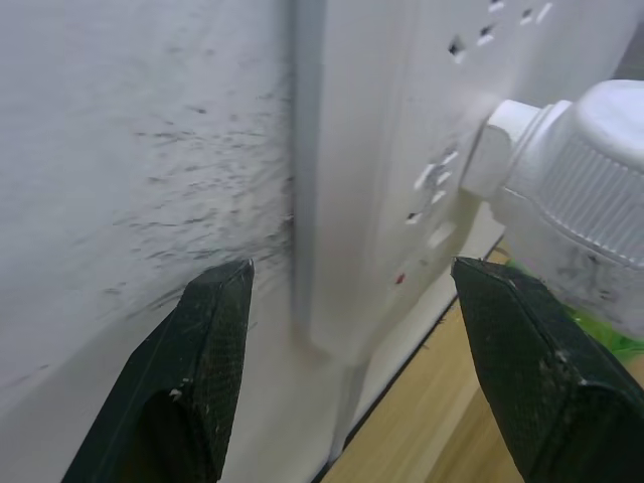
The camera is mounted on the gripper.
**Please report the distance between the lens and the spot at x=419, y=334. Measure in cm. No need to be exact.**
The spot at x=419, y=334 sits 36 cm from the camera.

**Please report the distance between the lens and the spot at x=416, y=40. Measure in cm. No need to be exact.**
The spot at x=416, y=40 sits 7 cm from the camera.

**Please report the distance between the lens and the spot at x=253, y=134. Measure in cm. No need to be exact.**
The spot at x=253, y=134 sits 9 cm from the camera.

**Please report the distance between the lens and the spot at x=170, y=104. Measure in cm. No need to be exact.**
The spot at x=170, y=104 sits 7 cm from the camera.

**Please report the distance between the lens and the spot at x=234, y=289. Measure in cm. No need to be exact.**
The spot at x=234, y=289 sits 8 cm from the camera.

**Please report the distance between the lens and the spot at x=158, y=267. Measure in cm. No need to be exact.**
The spot at x=158, y=267 sits 9 cm from the camera.

